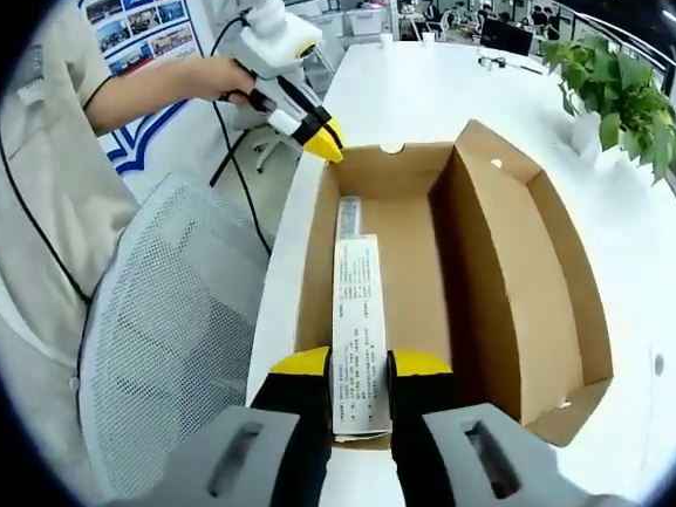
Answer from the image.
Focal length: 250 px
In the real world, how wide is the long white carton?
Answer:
0.025 metres
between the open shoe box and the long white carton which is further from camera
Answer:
the open shoe box
